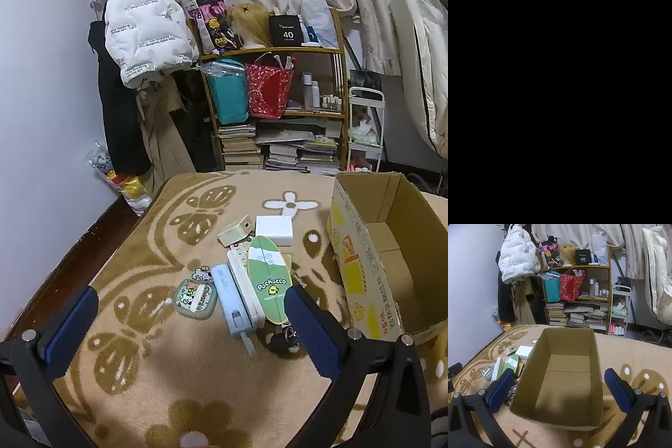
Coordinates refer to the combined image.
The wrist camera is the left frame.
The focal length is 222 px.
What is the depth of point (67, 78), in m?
0.843
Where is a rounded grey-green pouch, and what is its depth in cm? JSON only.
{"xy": [195, 300], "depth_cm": 28.5}
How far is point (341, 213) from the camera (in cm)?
26.2
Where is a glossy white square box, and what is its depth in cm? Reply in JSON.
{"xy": [273, 228], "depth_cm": 34.3}
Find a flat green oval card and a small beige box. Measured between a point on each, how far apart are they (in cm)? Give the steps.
Flat green oval card: pixel (269, 275), depth ≈ 28.0 cm
Small beige box: pixel (236, 233), depth ≈ 33.9 cm
Offset in the image plane ≈ 6.6 cm
Depth offset = 33.9 - 28.0 = 5.9 cm
Total distance = √(offset in the image plane² + depth offset²) = √(6.6² + 5.9²) = 8.9 cm
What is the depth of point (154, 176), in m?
1.167
